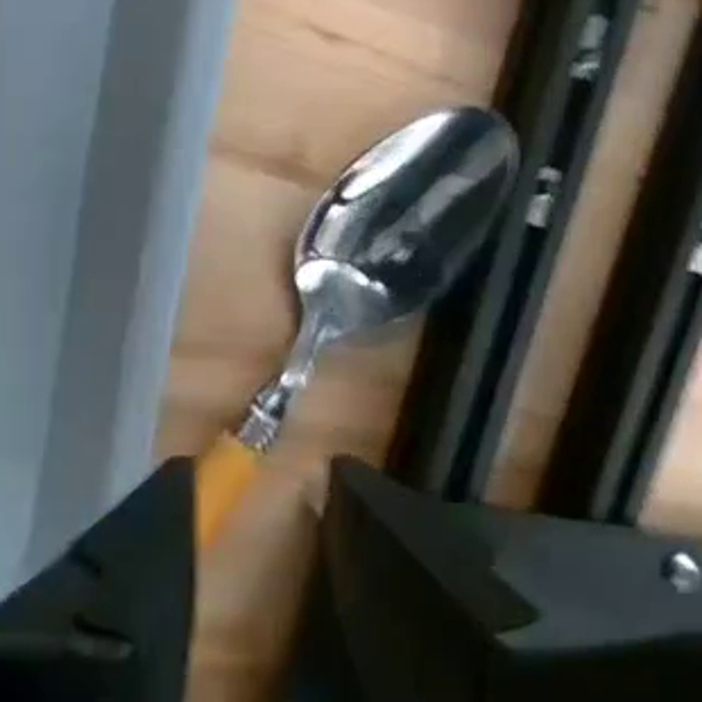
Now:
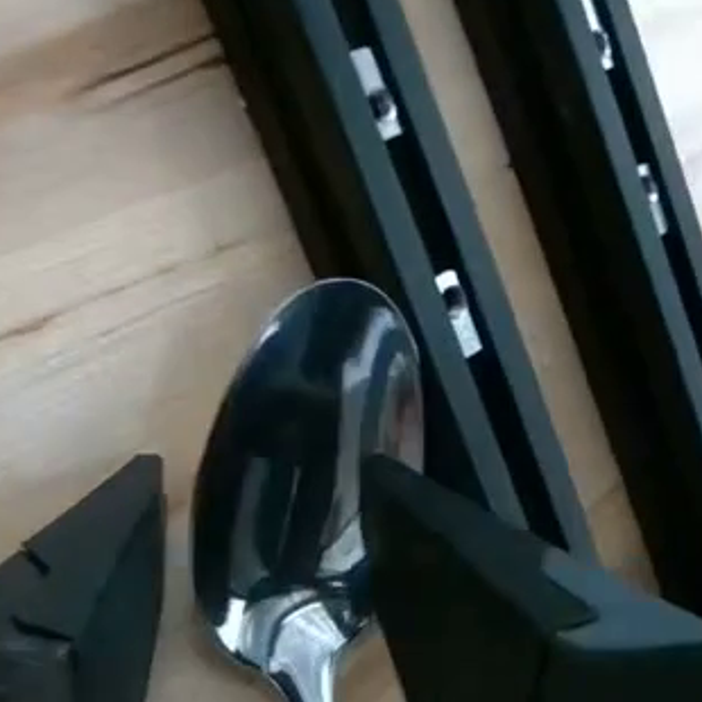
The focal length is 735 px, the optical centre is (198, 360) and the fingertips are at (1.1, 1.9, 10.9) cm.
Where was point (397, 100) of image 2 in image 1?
[598, 61]
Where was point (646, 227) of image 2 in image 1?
[684, 256]
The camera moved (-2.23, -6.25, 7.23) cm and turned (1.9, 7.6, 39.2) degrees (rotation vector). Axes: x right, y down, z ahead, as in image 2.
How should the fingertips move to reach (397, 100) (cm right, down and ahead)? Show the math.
Match in image 1: (598, 61)
Lens distortion: small
Without the rotation = (598, 61) rotated by (-1.9, -7.6, -39.2) degrees = (232, -45)
Disparity in x = 232 - 397 = -165 px
Pixels from centre = 232 - 198 = 34 px
Depth = (focal length · move right - pixels from centre · move ahead) / disparity = (735 · (-2.23) - 34 · 7.23) / (-165) = (-1639.05 - 245.82) / (-165) = -1884.87 / (-165) = 11.4 cm
Right of the camera = (x - centre x) · depth / focal length = (397 - 198) · 11.4 / 735 = 3.1 cm
Down from the camera = (y - centre y) · depth / focal length = (100 - 360) · 11.4 / 735 = -4.0 cm
From the fingertips = (right, down, depth) - fingertips = (3.1, -4.0, 11.4) - (1.1, 1.9, 10.9) = (2.0, -5.9, 0.5) cm
Would closing now pinch that exact spot? no
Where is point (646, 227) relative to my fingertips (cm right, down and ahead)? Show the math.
Match in image 1: (684, 256)
Lens distortion: small
Without the rotation = (684, 256) rotated by (-1.9, -7.6, -39.2) degrees = (407, 52)
Disparity in x = 407 - 646 = -239 px
Pixels from centre = 407 - 198 = 209 px
Depth = (focal length · move right - pixels from centre · move ahead) / disparity = (735 · (-2.23) - 209 · 7.23) / (-239) = (-1639.05 - 1511.07) / (-239) = -3150.12 / (-239) = 13.2 cm
Right of the camera = (x - centre x) · depth / focal length = (646 - 198) · 13.2 / 735 = 8.0 cm
Down from the camera = (y - centre y) · depth / focal length = (227 - 360) · 13.2 / 735 = -2.4 cm
From the fingertips = (right, down, depth) - fingertips = (8.0, -2.4, 13.2) - (1.1, 1.9, 10.9) = (6.9, -4.3, 2.3) cm
Would closing now pinch that exact spot? no
